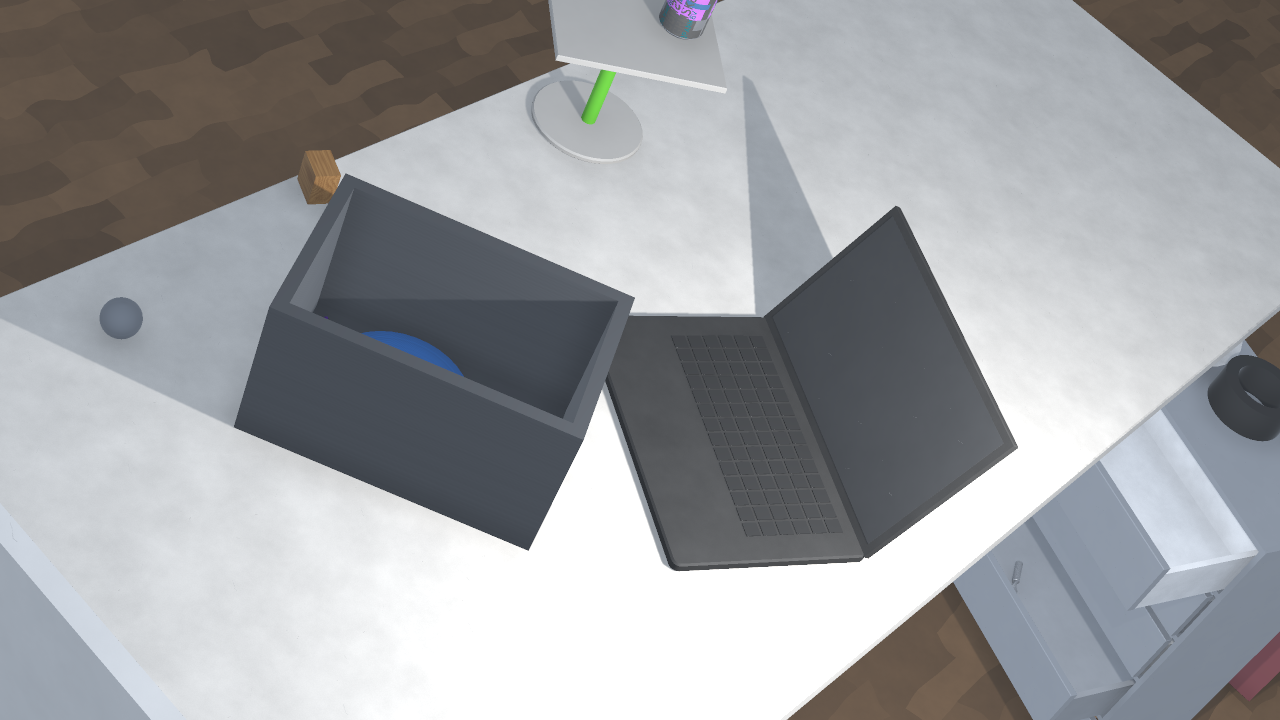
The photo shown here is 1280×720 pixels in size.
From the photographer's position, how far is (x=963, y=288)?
2.337 metres

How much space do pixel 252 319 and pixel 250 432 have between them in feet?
0.479

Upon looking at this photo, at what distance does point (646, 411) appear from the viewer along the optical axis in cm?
201.0

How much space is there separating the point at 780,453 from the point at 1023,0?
1.078 metres

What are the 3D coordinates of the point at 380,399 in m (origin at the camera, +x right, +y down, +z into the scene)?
(-0.234, 0.036, 1.763)

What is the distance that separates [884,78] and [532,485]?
39.77 inches

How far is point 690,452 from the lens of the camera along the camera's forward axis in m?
1.993

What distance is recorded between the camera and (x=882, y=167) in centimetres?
244.3

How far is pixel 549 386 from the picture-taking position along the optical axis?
1.968 metres

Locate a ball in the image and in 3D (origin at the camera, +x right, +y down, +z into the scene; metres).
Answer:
(121,318), at (-0.485, -0.039, 1.831)

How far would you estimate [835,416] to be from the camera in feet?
6.744

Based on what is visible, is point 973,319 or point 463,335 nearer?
point 463,335

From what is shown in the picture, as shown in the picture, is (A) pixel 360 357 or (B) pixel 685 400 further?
(B) pixel 685 400

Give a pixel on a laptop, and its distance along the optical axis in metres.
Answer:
(807,414), 2.084 metres

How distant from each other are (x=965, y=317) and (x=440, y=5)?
158.5 cm

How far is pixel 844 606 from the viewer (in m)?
1.941

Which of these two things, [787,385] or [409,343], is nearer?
[409,343]

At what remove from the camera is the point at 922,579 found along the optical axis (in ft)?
6.565

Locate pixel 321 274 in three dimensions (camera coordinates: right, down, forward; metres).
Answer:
(-0.307, -0.083, 1.890)
